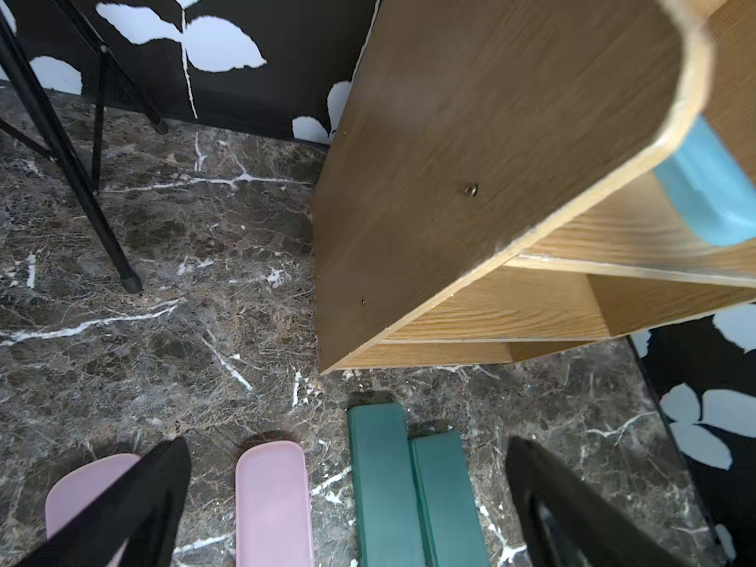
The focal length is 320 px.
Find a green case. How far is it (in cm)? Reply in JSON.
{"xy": [388, 526], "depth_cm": 34.7}
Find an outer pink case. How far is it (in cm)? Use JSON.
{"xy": [271, 477], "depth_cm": 33.7}
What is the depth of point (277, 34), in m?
0.44
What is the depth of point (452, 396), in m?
0.47
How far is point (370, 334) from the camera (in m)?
0.27
